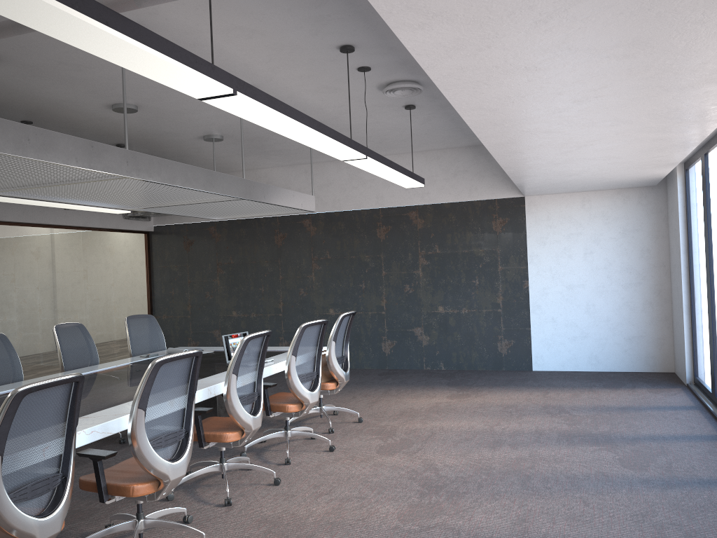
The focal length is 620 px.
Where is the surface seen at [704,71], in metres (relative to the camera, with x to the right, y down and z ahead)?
(1.83, -1.04, 3.29)

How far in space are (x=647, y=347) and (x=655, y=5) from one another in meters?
7.08

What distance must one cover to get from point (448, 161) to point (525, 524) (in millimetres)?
6514

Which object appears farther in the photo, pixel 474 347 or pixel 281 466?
pixel 474 347

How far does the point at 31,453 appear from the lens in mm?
2804

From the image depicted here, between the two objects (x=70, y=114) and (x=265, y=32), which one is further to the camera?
(x=70, y=114)

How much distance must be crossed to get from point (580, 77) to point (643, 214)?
5924 millimetres

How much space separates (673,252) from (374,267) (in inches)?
166

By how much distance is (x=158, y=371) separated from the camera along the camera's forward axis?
3.41m

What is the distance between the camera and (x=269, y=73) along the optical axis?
217 inches

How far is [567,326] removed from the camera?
29.1 feet

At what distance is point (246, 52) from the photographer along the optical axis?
16.3ft

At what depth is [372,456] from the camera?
17.2ft

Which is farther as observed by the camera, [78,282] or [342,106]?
[78,282]

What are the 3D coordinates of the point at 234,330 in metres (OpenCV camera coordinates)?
(-2.14, 1.07, 10.68)

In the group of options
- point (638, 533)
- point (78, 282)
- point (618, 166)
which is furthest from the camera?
point (78, 282)

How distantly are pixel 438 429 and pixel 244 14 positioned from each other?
4053 mm

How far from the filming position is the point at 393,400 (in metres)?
7.43

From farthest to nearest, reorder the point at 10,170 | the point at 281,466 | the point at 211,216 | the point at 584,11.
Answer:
the point at 211,216 → the point at 281,466 → the point at 10,170 → the point at 584,11

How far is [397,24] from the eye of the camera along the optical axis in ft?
8.09

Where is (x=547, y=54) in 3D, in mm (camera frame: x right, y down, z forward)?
(888, -1003, 2912)

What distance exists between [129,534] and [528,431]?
141 inches

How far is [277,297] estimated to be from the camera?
10401 millimetres
